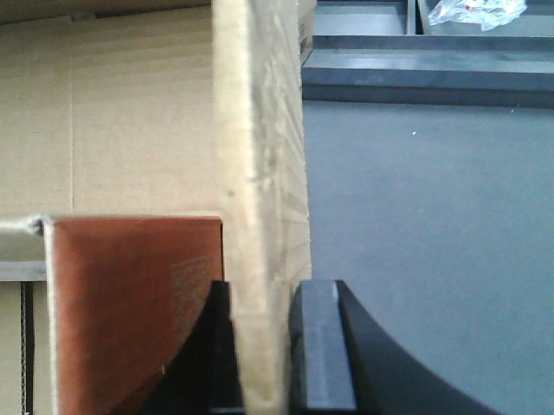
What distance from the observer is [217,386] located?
0.242ft

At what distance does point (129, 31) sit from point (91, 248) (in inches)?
9.42

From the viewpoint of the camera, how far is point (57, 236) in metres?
0.10

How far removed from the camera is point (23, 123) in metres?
0.31

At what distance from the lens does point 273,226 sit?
8.8cm

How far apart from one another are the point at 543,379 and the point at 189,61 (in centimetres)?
50.0

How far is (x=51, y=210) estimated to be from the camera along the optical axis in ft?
0.97

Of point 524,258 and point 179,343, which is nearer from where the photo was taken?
point 179,343

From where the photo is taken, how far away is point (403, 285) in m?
0.58

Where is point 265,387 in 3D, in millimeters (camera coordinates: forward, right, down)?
(72, -2, 32)

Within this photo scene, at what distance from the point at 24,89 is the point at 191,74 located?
0.411 feet

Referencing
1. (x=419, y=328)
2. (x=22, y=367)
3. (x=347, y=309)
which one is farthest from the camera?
(x=419, y=328)

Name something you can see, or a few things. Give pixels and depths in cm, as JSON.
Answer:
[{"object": "red-brown carton", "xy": [131, 303], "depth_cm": 12.6}]

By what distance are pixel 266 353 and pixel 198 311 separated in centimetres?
11.6

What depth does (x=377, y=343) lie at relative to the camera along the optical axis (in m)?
0.08

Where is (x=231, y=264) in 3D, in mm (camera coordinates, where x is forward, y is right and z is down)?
(74, -8, 12)

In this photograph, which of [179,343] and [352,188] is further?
[352,188]

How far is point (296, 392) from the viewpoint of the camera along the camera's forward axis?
7.6cm
